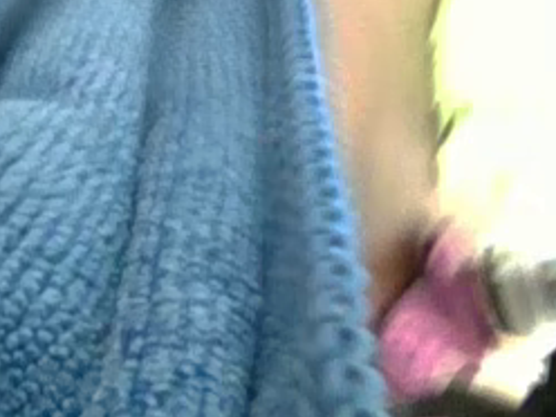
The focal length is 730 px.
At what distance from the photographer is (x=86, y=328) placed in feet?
0.252

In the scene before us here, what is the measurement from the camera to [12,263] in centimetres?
7.5

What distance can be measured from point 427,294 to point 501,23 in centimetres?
20.7

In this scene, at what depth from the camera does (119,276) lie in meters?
0.081

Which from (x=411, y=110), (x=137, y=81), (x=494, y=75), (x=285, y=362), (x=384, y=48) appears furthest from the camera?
(x=494, y=75)

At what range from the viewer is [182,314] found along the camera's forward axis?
2.98 inches

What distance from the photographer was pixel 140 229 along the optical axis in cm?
8.3

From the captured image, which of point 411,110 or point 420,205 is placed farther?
point 420,205

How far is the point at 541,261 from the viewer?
327 millimetres

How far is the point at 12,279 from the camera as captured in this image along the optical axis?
74 millimetres

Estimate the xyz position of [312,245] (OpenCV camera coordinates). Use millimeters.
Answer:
(3, 4, 81)

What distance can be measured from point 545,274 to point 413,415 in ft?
0.257

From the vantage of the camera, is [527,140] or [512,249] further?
[527,140]

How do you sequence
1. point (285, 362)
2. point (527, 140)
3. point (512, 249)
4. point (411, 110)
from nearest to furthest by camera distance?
point (285, 362)
point (512, 249)
point (411, 110)
point (527, 140)

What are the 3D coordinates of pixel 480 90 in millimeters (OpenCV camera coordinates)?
(149, -90, 597)

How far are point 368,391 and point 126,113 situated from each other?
0.046 meters

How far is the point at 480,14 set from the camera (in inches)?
22.10

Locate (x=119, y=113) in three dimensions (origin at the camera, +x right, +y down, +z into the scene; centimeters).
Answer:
(-2.0, -1.2, 9.2)

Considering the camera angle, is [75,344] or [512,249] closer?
[75,344]

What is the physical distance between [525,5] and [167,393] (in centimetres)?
57.5

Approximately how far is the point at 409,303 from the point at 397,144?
0.393 ft

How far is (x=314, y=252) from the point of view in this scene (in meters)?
0.080
